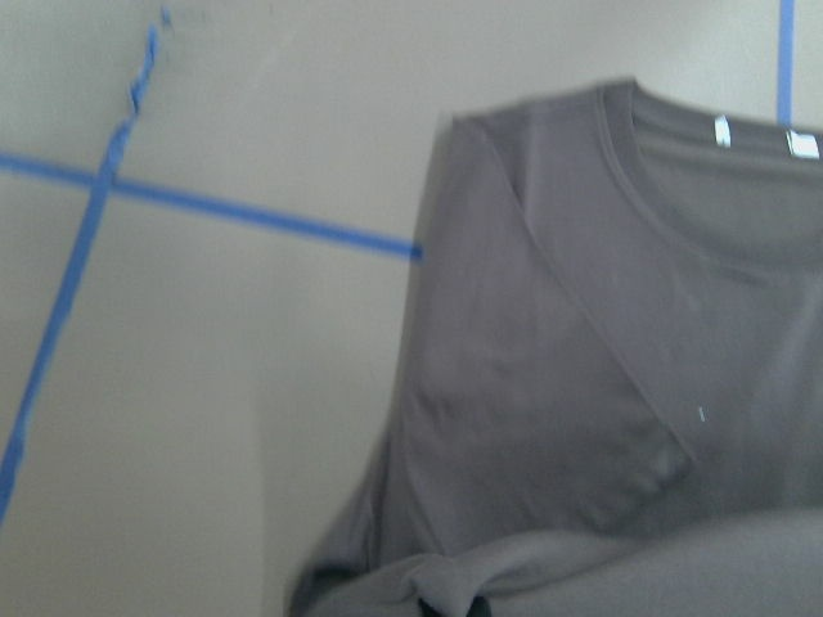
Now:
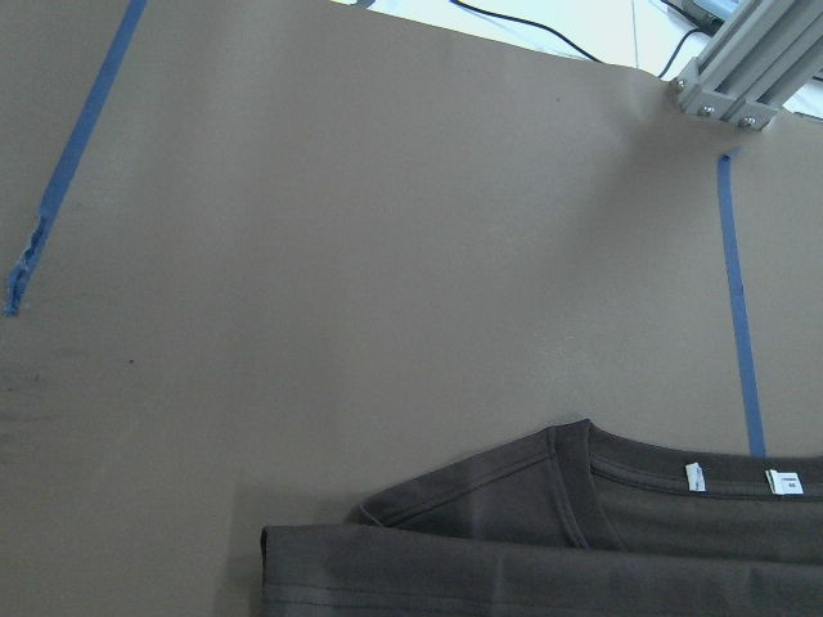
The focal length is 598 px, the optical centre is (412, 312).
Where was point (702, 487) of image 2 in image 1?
[727, 141]
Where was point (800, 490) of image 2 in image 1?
[816, 152]
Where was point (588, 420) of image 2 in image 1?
[633, 79]
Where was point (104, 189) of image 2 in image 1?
out of view
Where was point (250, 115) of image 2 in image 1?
out of view
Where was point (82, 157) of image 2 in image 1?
out of view
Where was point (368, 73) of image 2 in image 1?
out of view
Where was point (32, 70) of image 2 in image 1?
out of view
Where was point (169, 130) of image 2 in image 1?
out of view
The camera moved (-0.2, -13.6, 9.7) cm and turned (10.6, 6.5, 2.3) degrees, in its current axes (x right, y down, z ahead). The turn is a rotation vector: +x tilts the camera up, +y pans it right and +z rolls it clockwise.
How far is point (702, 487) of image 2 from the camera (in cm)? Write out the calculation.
In image 1: (727, 141)
Lens distortion: small
Corrected for the turn = (727, 141) rotated by (-10.6, -6.5, -2.3) degrees = (631, 251)
Parallax in y = 251 − 487 = -236 px
Pixels from centre = 251 − 312 = -61 px
Depth = (focal length × move down − pixels from centre × move ahead) ÷ parallax = (598 × (-13.6) − (-61) × 9.7) ÷ (-236) = (-8132.8 − (-591.7)) ÷ (-236) = -7541.1 ÷ (-236) = 32.0 cm
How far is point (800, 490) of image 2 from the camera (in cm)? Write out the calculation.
In image 1: (816, 152)
Lens distortion: small
Corrected for the turn = (816, 152) rotated by (-10.6, -6.5, -2.3) degrees = (709, 260)
Parallax in y = 260 − 490 = -230 px
Pixels from centre = 260 − 312 = -52 px
Depth = (focal length × move down − pixels from centre × move ahead) ÷ parallax = (598 × (-13.6) − (-52) × 9.7) ÷ (-230) = (-8132.8 − (-504.4)) ÷ (-230) = -7628.4 ÷ (-230) = 33.2 cm
